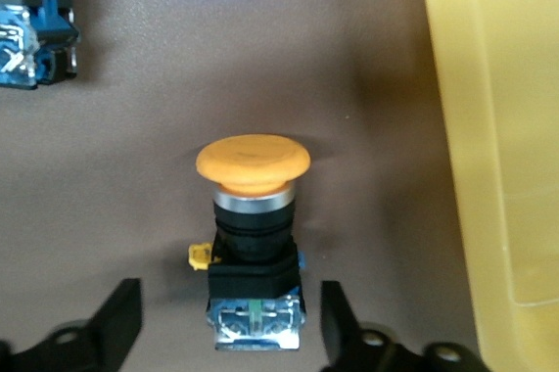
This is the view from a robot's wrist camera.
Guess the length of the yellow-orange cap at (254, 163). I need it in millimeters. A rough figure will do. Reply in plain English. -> 37 mm.
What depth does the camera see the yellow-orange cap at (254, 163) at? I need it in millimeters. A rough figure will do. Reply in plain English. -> Its depth is about 123 mm.
